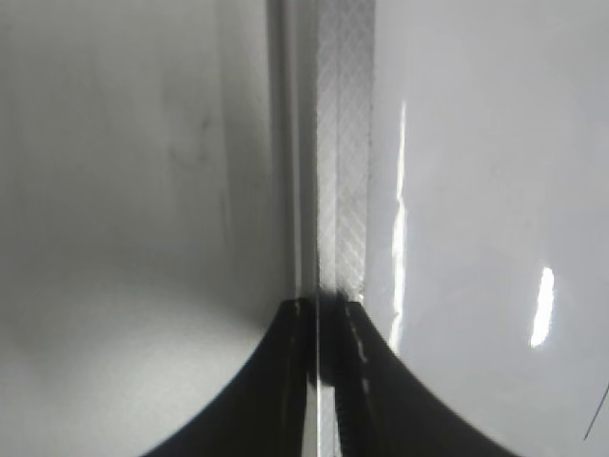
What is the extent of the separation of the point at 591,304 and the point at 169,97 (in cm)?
16.6

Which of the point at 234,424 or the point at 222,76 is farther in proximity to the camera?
the point at 222,76

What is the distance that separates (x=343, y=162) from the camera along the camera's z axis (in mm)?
114

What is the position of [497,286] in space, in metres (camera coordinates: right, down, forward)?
(0.063, 0.024, 0.154)

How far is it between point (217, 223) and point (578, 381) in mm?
164

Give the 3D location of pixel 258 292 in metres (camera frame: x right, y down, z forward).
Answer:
(-0.012, 0.021, 0.121)

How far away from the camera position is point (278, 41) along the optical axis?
106 mm

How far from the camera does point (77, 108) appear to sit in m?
0.095

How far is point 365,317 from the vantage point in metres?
0.110

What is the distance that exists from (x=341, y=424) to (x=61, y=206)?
77mm

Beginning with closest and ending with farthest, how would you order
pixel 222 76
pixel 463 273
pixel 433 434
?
pixel 433 434
pixel 222 76
pixel 463 273

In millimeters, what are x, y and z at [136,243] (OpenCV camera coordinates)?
(-38, 7, 107)

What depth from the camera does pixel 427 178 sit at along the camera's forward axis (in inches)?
5.15

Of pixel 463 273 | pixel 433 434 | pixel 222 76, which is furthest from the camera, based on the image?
pixel 463 273

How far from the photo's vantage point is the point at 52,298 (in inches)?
4.10

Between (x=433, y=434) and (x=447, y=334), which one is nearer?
(x=433, y=434)

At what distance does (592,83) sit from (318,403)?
126mm

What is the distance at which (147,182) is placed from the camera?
104mm

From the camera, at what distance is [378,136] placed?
0.121m

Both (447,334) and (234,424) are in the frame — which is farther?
(447,334)

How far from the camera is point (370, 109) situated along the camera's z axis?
114mm

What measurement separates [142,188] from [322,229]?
0.140 ft

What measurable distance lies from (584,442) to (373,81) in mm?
190
